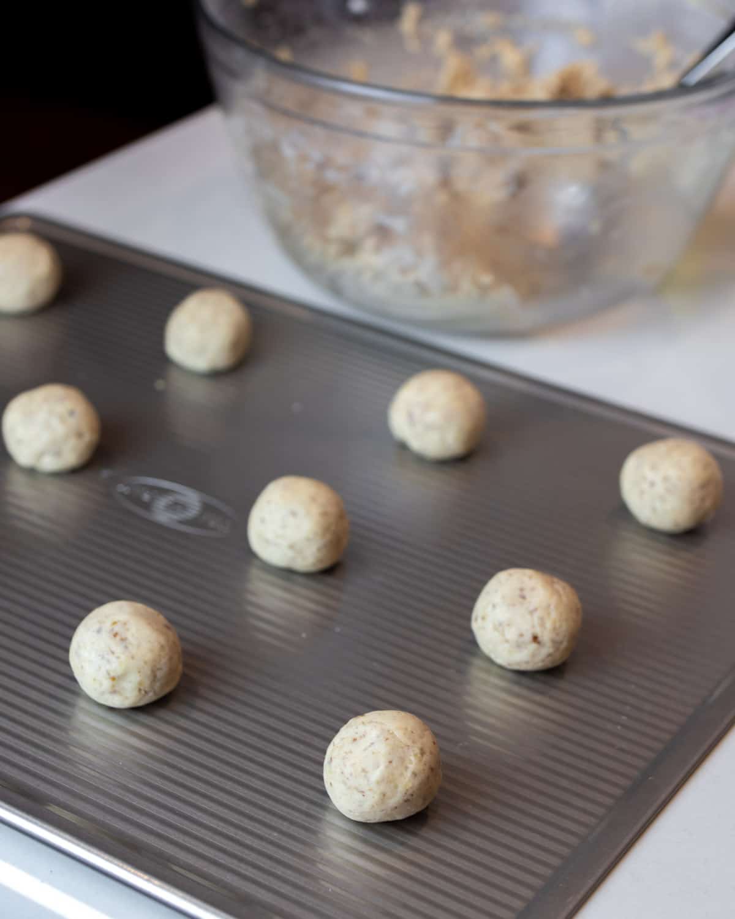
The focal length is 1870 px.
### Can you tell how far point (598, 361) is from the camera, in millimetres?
816 millimetres.

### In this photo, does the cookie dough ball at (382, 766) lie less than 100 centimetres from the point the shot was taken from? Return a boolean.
True

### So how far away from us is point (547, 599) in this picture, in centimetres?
63.9 centimetres.

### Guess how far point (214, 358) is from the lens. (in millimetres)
786 millimetres.

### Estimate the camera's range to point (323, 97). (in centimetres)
74.5 centimetres.

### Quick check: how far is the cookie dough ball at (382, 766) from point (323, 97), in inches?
11.5 inches.

